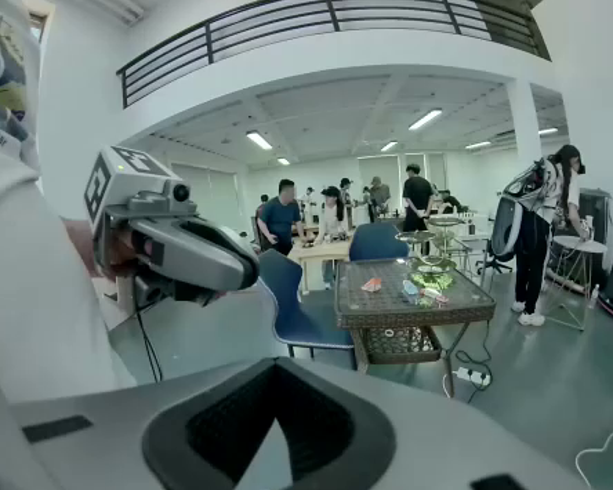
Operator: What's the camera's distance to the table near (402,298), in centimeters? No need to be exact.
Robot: 81 centimeters
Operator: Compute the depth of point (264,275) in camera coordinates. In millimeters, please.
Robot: 987 millimeters
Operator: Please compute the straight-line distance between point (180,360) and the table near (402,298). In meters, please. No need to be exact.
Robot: 1.74 meters
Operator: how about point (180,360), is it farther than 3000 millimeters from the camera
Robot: No
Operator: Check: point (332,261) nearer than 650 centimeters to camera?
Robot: Yes
